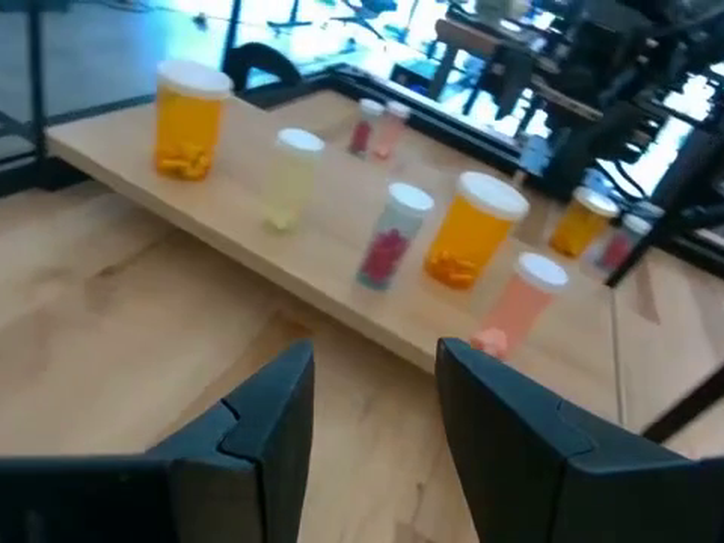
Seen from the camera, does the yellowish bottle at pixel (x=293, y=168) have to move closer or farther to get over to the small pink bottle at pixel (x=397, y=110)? farther
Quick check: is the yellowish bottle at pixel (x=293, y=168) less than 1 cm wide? no
